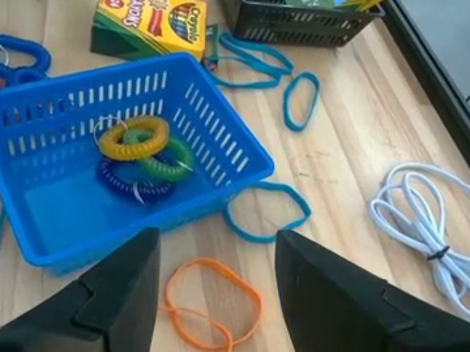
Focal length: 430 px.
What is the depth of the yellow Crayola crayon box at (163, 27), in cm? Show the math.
Physical size ≈ 9.5 cm
Opposite edges: (94, 14), (204, 36)
Apparent size = √((204 − 94)² + (36 − 14)²) = 112 px
Distance = focal length × physical size / apparent size = 430 × 9.5 / 112 = 36.5 cm
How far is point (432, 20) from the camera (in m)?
2.31
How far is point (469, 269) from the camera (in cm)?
29.8
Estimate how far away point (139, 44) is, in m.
0.36
